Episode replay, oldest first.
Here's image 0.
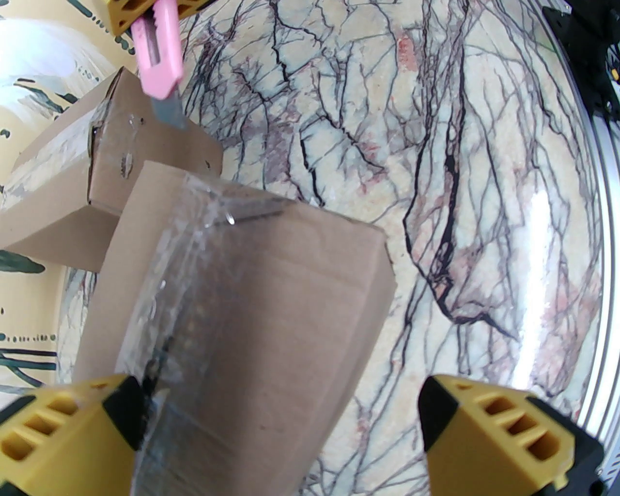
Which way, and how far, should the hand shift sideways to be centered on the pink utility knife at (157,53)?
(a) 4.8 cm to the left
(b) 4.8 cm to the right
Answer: a
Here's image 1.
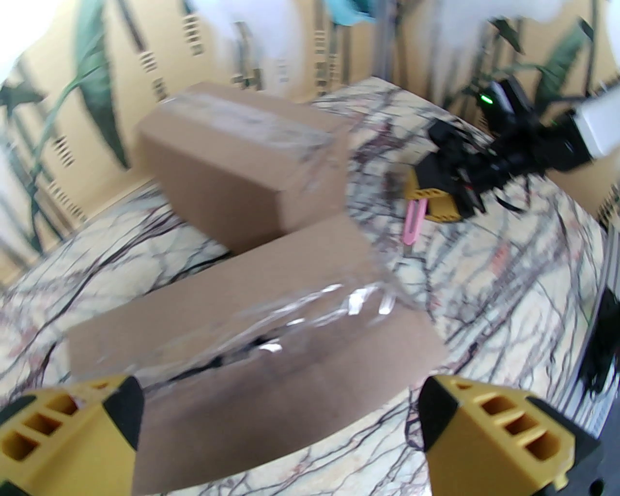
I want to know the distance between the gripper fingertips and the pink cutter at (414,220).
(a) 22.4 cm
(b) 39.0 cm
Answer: b
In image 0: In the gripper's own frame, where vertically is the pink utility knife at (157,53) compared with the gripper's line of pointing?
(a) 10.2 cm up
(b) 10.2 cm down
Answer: a
